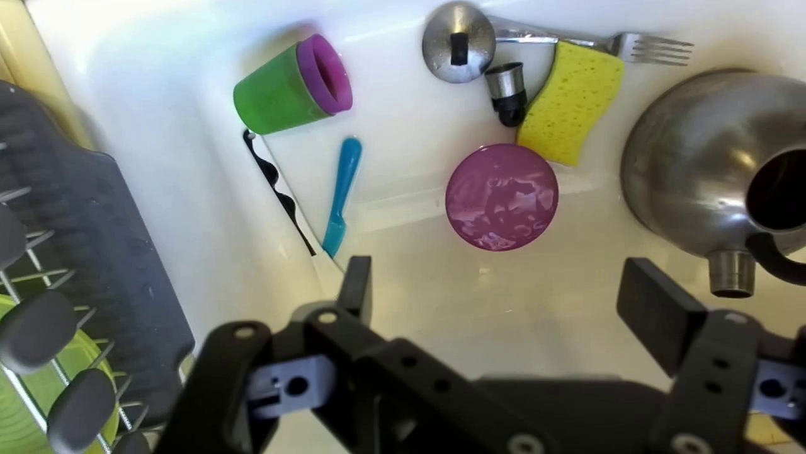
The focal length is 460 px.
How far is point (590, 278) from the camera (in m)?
0.569
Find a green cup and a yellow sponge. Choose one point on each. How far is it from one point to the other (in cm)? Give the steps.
Green cup: at (295, 92), depth: about 43.2 cm
Yellow sponge: at (572, 101), depth: about 47.8 cm
Offset in the image plane: about 27.5 cm
Depth offset = 47.8 - 43.2 = 4.6 cm
Total distance = sqrt(offset in the image plane^2 + depth offset^2) = sqrt(27.5^2 + 4.6^2) = 27.9 cm
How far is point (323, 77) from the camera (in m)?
0.482
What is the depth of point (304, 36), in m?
0.476
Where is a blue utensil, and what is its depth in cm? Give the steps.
Location: (351, 147)
Opposite edges: (329, 255), (353, 138)
Size in the image = sqrt((353 - 329)^2 + (255 - 138)^2) = 119 px
Real size: about 14.6 cm
Distance = focal length * real size / size in the image = 460 * 14.6 / 119 = 56.4 cm
